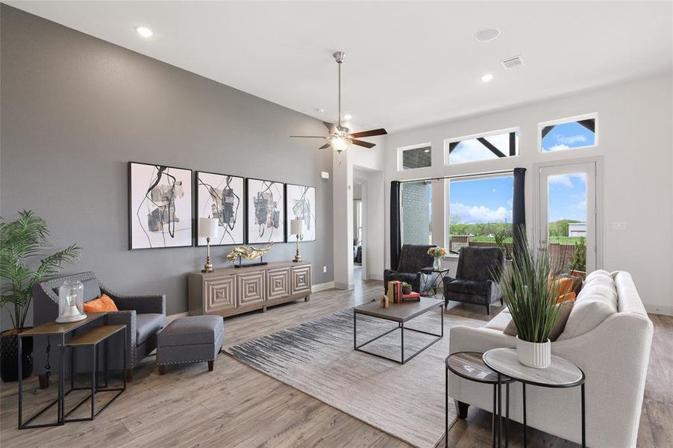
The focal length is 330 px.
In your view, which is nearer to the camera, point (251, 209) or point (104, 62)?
point (104, 62)

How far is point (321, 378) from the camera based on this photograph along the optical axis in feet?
9.35

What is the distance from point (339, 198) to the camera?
21.9ft

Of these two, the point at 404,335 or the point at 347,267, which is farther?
the point at 347,267

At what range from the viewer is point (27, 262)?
319 cm

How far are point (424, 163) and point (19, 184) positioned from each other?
643 centimetres

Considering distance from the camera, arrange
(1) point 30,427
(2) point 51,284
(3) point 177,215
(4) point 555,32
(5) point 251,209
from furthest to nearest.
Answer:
1. (5) point 251,209
2. (3) point 177,215
3. (4) point 555,32
4. (2) point 51,284
5. (1) point 30,427

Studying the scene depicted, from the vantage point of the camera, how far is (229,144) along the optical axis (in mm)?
5020

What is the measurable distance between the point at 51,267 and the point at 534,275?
422cm

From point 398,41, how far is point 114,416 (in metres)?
4.37

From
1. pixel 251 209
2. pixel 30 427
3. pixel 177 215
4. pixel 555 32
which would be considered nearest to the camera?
pixel 30 427

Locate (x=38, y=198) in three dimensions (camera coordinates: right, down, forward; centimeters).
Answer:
(-301, -25, 330)

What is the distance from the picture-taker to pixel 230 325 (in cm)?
437

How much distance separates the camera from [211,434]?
2.10 m

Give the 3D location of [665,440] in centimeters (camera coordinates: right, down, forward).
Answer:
(200, 132, 198)

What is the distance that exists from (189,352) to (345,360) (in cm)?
145

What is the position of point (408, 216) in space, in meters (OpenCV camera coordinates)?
(1.66, -0.18, 7.55)

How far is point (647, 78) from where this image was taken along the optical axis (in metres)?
4.73

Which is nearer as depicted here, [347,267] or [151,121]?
[151,121]

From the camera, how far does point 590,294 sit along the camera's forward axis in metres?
2.11

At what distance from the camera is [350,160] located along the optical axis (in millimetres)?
6621

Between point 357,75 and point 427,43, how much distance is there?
3.69 feet

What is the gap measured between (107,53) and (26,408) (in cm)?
363
